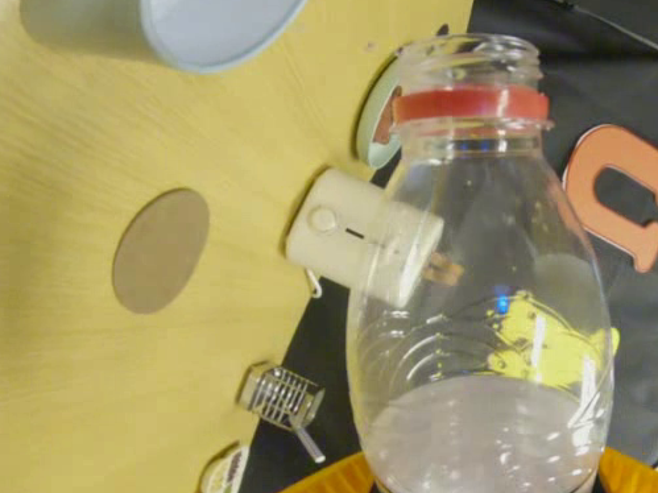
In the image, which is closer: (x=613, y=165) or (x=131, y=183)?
(x=131, y=183)

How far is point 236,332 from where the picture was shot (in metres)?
0.482

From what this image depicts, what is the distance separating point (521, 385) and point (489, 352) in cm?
1.0

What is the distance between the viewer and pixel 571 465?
0.074 m

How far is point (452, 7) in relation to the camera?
0.531 m

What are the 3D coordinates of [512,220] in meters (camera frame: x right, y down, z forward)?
(0.036, -0.006, 0.080)

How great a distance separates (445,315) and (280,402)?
21.07 inches

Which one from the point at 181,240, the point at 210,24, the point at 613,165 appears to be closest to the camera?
the point at 210,24

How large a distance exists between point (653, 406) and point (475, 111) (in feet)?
3.547

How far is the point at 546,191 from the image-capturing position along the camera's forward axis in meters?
0.082

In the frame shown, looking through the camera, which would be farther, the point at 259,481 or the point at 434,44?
the point at 259,481

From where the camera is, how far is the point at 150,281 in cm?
30.0

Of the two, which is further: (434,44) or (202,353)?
(202,353)

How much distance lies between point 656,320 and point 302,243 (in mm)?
827

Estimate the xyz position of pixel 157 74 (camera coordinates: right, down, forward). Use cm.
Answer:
(-10.5, -10.6, 21.0)

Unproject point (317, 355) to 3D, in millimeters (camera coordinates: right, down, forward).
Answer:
(-31, 232, 804)

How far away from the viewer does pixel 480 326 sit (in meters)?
0.078

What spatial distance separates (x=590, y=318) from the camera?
0.250 feet

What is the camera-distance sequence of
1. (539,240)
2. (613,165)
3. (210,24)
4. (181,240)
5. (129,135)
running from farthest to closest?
(613,165), (181,240), (129,135), (210,24), (539,240)

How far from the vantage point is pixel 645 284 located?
767 millimetres

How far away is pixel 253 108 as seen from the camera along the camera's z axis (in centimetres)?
31.1

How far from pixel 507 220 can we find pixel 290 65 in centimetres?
29.1

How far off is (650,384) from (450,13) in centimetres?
98.8
